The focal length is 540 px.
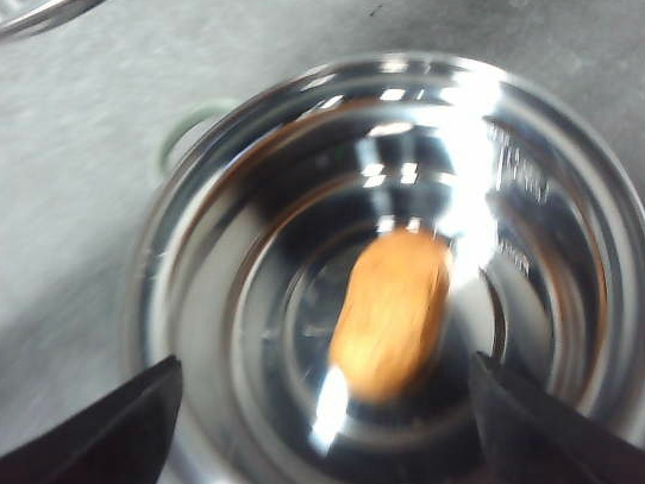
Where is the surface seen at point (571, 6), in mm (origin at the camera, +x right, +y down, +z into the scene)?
(200, -189, 433)

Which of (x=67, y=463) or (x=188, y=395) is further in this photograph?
(x=188, y=395)

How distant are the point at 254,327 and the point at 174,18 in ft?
1.17

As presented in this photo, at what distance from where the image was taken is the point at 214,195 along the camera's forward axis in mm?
304

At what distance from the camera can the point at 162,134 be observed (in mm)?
482

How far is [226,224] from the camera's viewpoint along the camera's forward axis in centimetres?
31.8

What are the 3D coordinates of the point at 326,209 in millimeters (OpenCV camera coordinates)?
(3, -21, 354)

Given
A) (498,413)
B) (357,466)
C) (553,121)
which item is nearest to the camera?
(498,413)

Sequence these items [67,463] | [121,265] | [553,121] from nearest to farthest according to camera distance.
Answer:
[67,463], [553,121], [121,265]

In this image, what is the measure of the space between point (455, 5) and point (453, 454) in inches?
14.34

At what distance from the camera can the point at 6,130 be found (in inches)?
20.97

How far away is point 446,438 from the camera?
0.29 meters

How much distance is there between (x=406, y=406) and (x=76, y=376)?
9.92 inches

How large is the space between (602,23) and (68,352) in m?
0.48

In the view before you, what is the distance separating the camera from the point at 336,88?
11.32 inches

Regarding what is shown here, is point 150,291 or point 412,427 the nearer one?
point 150,291

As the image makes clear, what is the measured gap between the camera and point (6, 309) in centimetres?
44.7

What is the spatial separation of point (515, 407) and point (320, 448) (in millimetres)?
220

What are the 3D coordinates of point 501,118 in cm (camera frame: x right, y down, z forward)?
(8.8, -6.1, 26.4)

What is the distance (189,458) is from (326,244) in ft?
0.54

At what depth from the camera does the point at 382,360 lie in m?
0.26

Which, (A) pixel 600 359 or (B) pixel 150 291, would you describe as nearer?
(A) pixel 600 359

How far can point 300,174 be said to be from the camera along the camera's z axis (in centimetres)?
33.5
